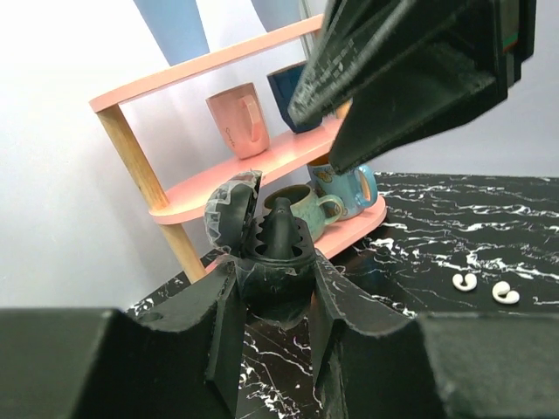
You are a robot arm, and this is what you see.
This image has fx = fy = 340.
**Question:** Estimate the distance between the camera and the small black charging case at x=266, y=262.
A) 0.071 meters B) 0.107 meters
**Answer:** B

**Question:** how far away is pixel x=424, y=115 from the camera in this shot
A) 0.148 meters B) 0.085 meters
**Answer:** A

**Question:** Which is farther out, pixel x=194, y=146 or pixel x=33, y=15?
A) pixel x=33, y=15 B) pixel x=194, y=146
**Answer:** B

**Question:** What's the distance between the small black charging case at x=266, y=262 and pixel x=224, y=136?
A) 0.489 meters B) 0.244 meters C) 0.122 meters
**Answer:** A

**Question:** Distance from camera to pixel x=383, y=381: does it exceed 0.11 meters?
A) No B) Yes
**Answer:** A

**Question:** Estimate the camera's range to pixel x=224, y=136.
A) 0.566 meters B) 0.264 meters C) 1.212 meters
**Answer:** A

